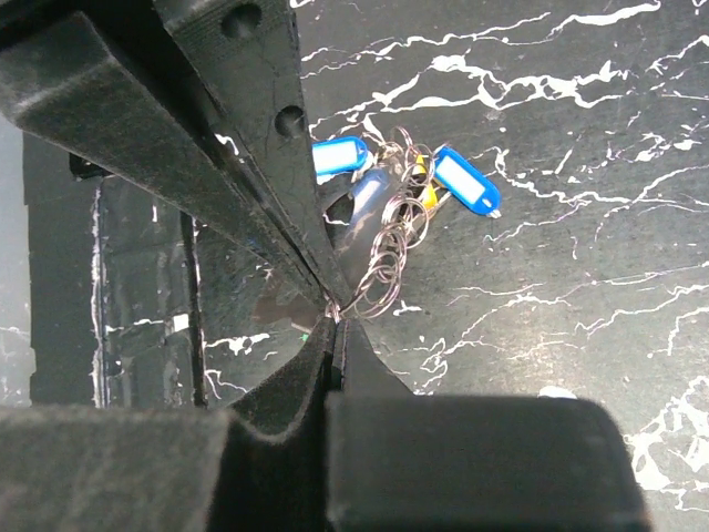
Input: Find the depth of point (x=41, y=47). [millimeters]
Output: 79 mm
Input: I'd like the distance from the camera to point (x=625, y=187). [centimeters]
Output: 27.1 cm
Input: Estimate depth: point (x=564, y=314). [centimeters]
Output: 26.6 cm
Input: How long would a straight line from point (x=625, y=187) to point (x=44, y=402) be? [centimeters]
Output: 39.0 cm
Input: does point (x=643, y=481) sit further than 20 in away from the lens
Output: no
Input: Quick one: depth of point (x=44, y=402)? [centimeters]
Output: 32.0 cm
